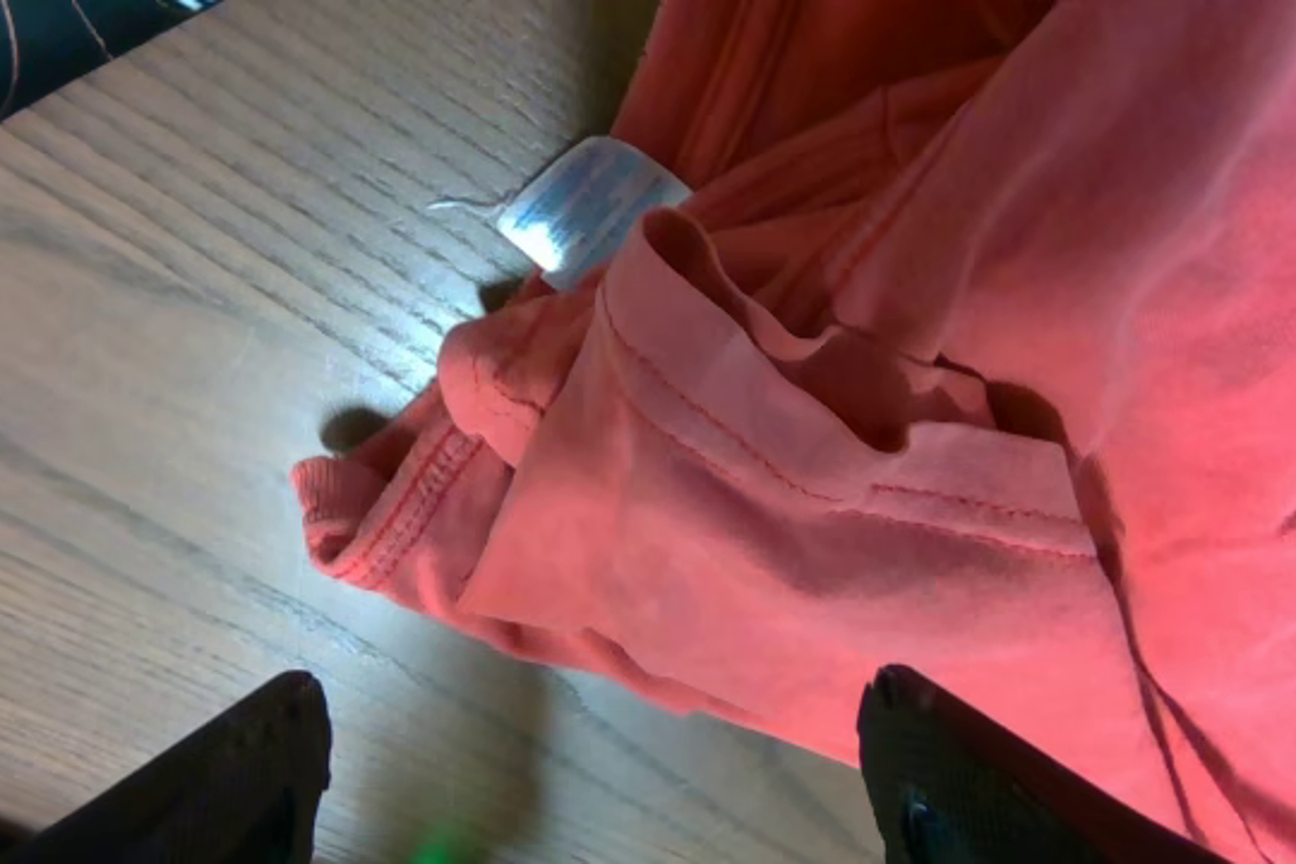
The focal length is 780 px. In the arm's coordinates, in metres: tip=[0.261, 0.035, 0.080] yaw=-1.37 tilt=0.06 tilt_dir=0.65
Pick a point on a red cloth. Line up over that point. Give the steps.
Red cloth: at (922, 423)
Where the gripper would land: (598, 522)
Error right in the image ≈ 0.052 m
Error up in the image ≈ 0.021 m
Image right, in the arm's axes = (cos(yaw), sin(yaw)) = (cos(-1.37), sin(-1.37)) = (0.199, -0.980)
Image up, in the arm's axes = (-sin(yaw), cos(yaw)) = (0.980, 0.199)
Move = error right · image right + error up · image up = 0.052 · (0.199, -0.980) + 0.021 · (0.980, 0.199) = (0.031, -0.047) m
Goal = tip + move = (0.261, 0.035) + (0.031, -0.047) = (0.292, -0.012) m
Distance to move = √(0.031² + (-0.047)²) = 0.056 m
Lined up already (within 0.02 m)? 0.056 ≥ 0.02, so no
